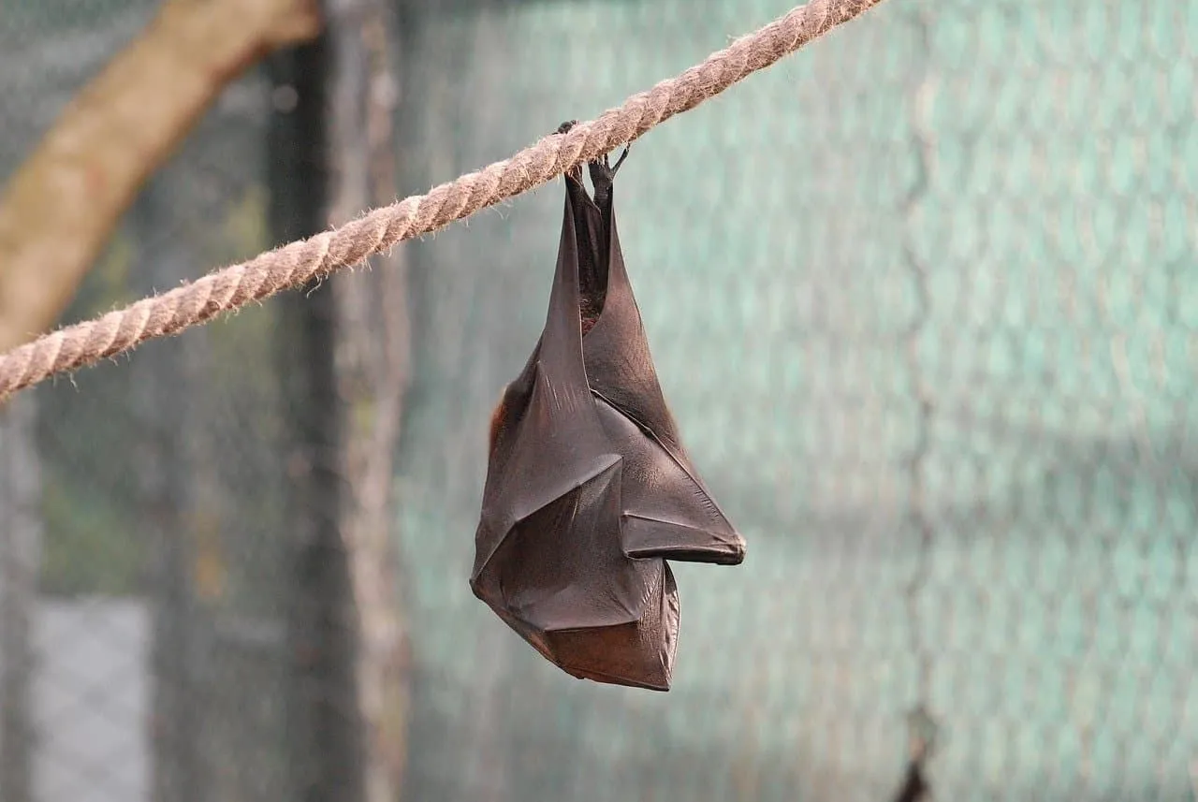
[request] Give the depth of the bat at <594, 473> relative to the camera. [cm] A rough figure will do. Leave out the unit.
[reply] 92
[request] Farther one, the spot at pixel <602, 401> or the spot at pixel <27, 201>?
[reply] spot at pixel <27, 201>
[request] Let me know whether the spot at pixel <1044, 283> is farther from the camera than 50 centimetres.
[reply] Yes
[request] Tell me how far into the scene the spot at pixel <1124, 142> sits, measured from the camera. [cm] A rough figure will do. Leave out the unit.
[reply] 119
